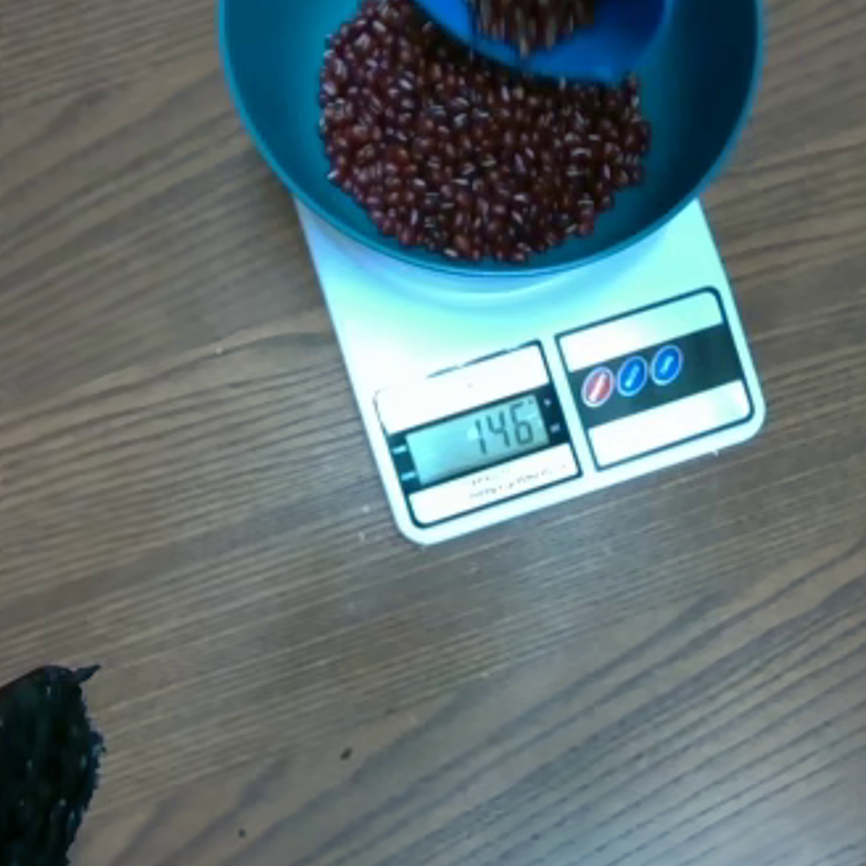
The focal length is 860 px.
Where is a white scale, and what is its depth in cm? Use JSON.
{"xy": [553, 384], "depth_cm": 33.6}
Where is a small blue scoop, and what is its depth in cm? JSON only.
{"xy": [595, 56], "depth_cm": 31.7}
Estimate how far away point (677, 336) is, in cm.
34.0
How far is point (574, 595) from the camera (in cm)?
34.6
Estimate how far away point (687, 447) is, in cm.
34.1
